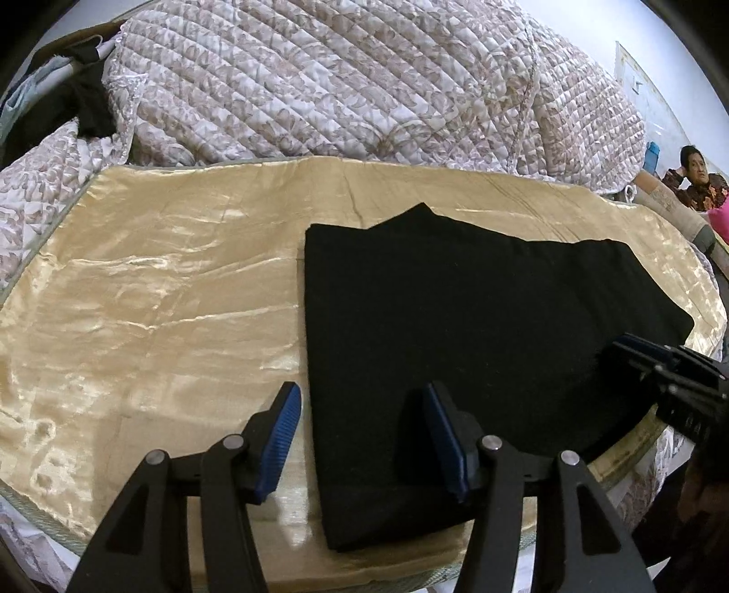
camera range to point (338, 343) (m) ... 0.142
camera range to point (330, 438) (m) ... 0.109
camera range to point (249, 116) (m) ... 0.352
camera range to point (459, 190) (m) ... 0.344
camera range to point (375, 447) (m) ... 0.108
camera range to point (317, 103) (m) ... 0.367
